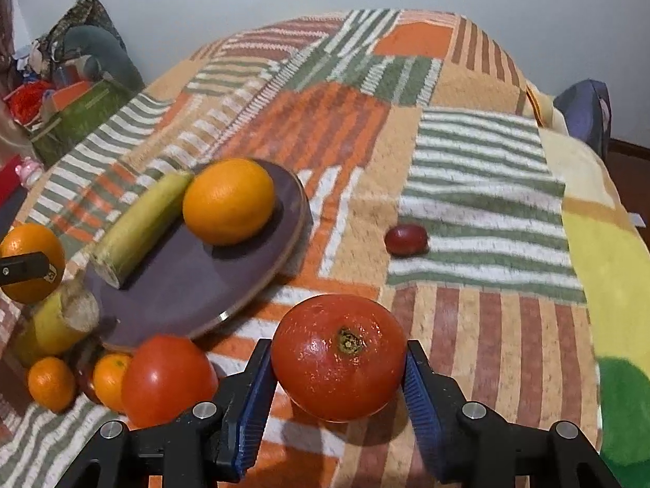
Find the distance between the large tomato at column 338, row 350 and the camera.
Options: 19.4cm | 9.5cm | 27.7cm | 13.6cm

9.5cm

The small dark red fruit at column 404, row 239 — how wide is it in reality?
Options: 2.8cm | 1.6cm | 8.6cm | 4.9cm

2.8cm

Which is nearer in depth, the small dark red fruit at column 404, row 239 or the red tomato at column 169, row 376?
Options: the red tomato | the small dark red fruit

the red tomato

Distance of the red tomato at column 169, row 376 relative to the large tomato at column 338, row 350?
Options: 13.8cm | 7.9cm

7.9cm

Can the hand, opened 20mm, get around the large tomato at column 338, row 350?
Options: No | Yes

No

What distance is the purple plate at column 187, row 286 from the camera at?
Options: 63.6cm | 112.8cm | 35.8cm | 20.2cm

20.2cm

